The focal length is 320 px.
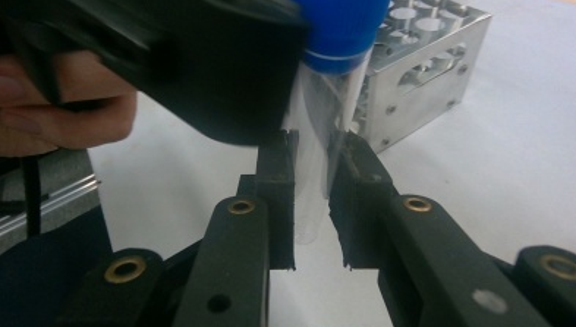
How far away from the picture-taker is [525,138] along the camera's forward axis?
22.9cm

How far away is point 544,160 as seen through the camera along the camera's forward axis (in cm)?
21.4

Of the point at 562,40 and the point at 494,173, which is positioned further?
the point at 562,40

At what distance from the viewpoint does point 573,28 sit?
30.8cm

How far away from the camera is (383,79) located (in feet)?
0.621

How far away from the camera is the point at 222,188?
23.7cm

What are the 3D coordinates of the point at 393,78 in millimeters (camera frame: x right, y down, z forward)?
(64, -52, 193)

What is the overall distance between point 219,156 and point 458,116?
0.194m

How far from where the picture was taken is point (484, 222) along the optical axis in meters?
0.192

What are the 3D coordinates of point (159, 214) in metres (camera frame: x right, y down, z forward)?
(-0.093, 0.037, 0.229)

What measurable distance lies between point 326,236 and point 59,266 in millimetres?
226

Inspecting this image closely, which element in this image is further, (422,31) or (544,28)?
(544,28)

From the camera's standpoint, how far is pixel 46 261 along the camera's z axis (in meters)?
0.266

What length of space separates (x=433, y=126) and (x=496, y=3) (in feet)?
0.745

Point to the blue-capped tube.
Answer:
(321, 145)

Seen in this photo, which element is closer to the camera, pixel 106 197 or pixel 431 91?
pixel 431 91

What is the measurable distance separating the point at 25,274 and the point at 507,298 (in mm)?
332

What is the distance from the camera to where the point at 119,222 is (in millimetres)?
230
